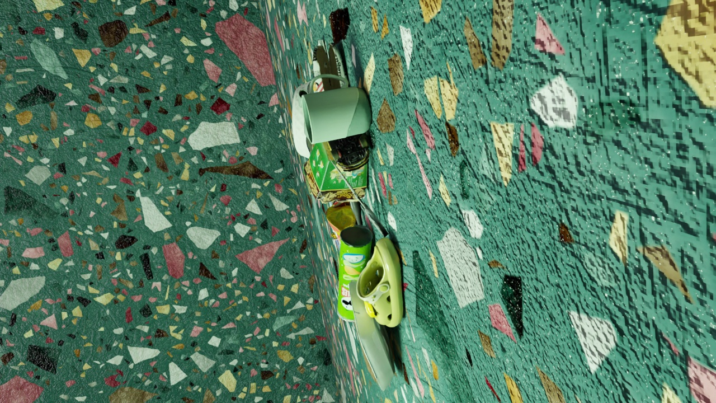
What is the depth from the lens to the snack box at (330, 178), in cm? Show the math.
Edge pixels: (304, 172), (368, 172)
Actual size parallel to the image plane ≈ 12.5 cm
Size in pixels = 368 − 304 = 64 px
Focal length ≈ 510 px
Distance = focal length × actual size ÷ size in pixels = 510 × 12.5 ÷ 64 = 99.6 cm
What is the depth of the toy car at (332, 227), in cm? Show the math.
Edge pixels: (330, 206), (337, 239)
Actual size parallel to the image plane ≈ 9.0 cm
Size in pixels = √((337 − 330)² + (239 − 206)²) = 34 px
Distance = focal length × actual size ÷ size in pixels = 510 × 9.0 ÷ 34 = 135.0 cm
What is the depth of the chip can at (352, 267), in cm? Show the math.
Edge pixels: (357, 224), (350, 321)
Actual size parallel to the image plane ≈ 21.4 cm
Size in pixels = √((357 − 350)² + (321 − 224)²) = 97 px
Distance = focal length × actual size ÷ size in pixels = 510 × 21.4 ÷ 97 = 112.5 cm
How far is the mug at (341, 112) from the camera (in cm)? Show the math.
Edge pixels: (304, 118), (370, 108)
Actual size parallel to the image plane ≈ 11.5 cm
Size in pixels = √((370 − 304)² + (118 − 108)²) = 67 px
Distance = focal length × actual size ÷ size in pixels = 510 × 11.5 ÷ 67 = 87.5 cm
